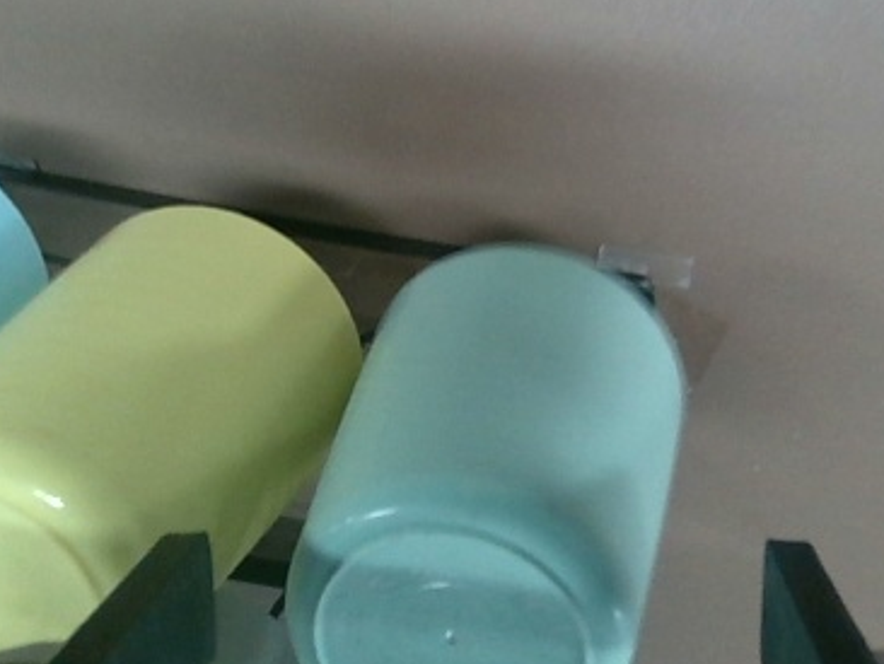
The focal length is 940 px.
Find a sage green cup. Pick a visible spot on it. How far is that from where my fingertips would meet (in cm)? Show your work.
Where the fingertips would meet: at (497, 561), depth: about 16.4 cm
Sage green cup: at (496, 520), depth: about 15.1 cm
Forward = object depth - fingertip depth = 15.1 - 16.4 = -1.3 cm
Right of the fingertips: about 0.1 cm
Down from the fingertips: about -1.1 cm
Total distance = sqrt(forward^2 + right^2 + down^2) = sqrt((-1.3)^2 + 0.1^2 + (-1.1)^2) = 1.7 cm
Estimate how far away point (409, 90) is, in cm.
28.7
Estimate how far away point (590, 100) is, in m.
0.29
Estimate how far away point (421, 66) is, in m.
0.28
